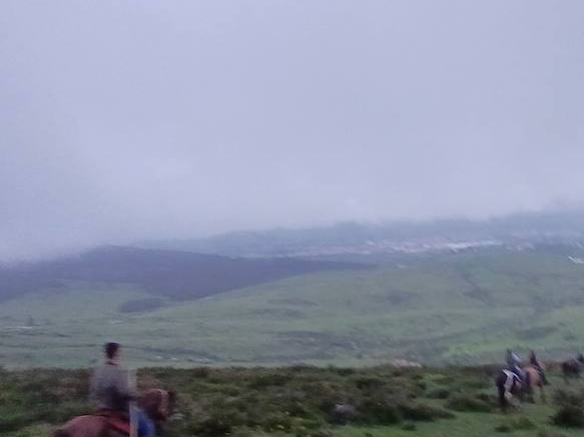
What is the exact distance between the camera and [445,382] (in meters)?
38.0

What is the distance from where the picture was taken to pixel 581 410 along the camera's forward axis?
78.1 ft

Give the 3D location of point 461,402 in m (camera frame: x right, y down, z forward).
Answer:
(7.81, 8.44, 30.50)

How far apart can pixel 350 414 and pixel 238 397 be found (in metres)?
5.21

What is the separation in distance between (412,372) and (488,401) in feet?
43.3

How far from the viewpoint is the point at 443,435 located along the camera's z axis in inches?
943

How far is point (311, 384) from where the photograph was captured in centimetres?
3352

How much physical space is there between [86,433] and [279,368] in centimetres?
3384

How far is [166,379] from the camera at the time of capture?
120 ft

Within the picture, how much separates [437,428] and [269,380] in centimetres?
1211

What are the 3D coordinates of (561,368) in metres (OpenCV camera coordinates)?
(19.49, 10.96, 47.04)

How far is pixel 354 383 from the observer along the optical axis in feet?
115

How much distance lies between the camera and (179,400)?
28.1 meters

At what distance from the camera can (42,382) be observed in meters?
33.2

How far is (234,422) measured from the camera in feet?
76.4

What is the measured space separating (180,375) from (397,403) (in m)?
15.4

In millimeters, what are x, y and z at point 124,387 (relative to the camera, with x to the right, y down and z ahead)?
(-2846, 3047, 13135)
